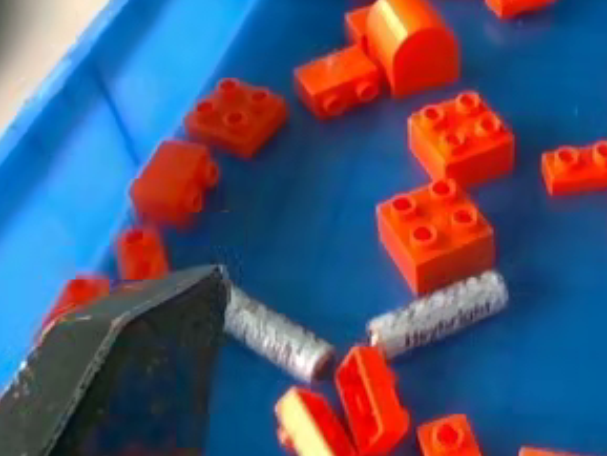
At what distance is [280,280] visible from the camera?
0.934ft

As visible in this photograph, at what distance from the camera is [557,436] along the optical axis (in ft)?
0.752

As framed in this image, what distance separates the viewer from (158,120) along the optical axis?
1.079 ft

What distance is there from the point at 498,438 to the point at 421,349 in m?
0.038

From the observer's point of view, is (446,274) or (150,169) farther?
(150,169)

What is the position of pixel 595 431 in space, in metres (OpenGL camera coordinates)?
(0.084, -0.059, -0.228)

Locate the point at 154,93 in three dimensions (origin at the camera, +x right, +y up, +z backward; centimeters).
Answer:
(-5.4, 5.0, -32.5)

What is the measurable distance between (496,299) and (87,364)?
0.200 meters

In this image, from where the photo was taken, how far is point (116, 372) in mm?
72

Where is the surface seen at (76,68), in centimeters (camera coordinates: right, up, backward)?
(-7.2, 5.2, -28.6)

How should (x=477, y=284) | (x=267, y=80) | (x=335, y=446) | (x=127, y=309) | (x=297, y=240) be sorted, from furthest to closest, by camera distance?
(x=267, y=80)
(x=297, y=240)
(x=477, y=284)
(x=335, y=446)
(x=127, y=309)

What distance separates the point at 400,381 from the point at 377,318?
0.067 ft

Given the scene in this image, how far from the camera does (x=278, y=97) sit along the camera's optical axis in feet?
1.091

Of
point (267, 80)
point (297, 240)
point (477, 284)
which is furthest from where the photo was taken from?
point (267, 80)

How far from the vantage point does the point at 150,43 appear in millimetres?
320

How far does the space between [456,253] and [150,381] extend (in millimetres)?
194

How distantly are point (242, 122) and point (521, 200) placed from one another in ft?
0.357

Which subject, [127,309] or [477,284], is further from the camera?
[477,284]

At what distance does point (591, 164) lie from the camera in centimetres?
28.4

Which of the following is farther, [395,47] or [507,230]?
[395,47]

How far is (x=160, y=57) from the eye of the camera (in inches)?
12.90

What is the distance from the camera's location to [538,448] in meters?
0.228
